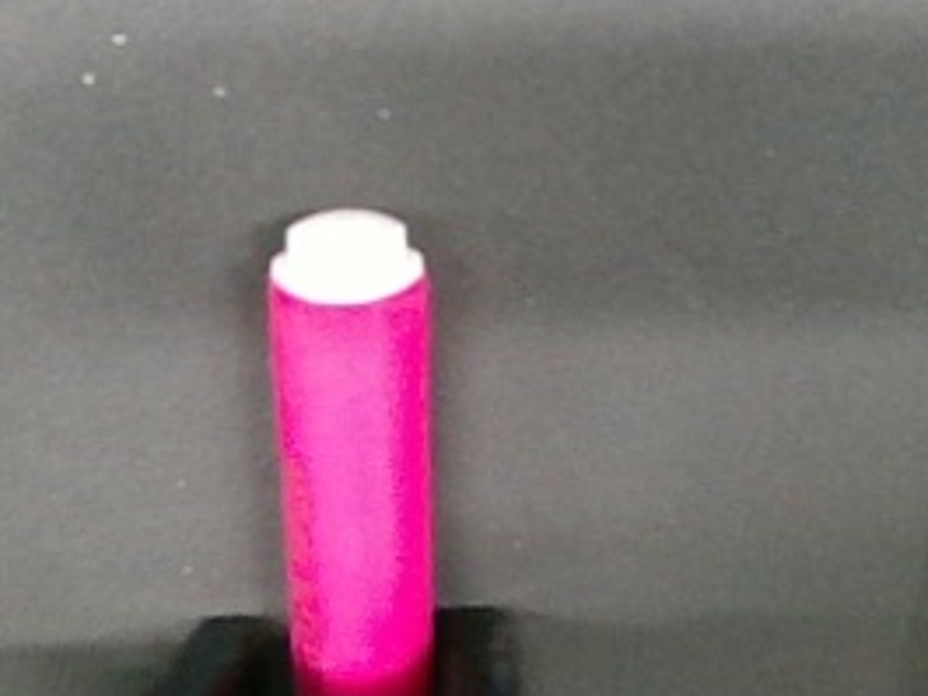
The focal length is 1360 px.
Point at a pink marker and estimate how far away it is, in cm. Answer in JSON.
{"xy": [344, 278], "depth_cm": 12.6}
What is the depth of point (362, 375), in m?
0.127
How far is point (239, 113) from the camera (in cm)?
13.8
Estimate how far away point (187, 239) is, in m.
0.141
